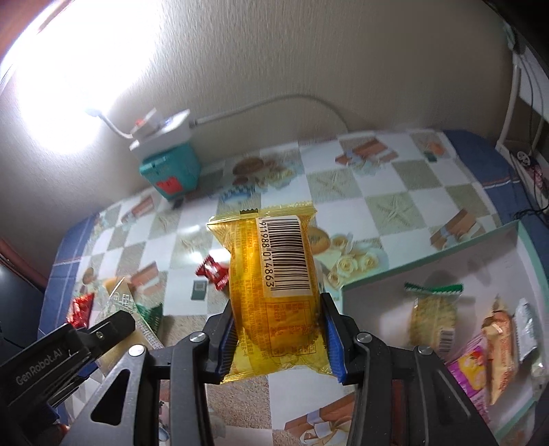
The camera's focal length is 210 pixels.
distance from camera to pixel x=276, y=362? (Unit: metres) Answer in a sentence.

Pixel x=276, y=362 appears at a camera distance of 0.094 metres.

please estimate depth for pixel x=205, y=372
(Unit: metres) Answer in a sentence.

The z-distance from the camera to pixel x=205, y=372 is 0.064 metres.

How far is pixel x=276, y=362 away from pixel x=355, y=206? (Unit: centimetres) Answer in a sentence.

A straight line from pixel x=276, y=362 to pixel x=355, y=206 would be 20.6 centimetres long.

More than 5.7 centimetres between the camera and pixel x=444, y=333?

yes

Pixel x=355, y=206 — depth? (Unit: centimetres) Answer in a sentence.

From where the picture was taken, pixel x=355, y=206 is about 24.4 centimetres away.

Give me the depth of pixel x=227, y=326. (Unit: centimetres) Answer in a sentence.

Pixel x=227, y=326 lies at roughly 8.7 centimetres from the camera.

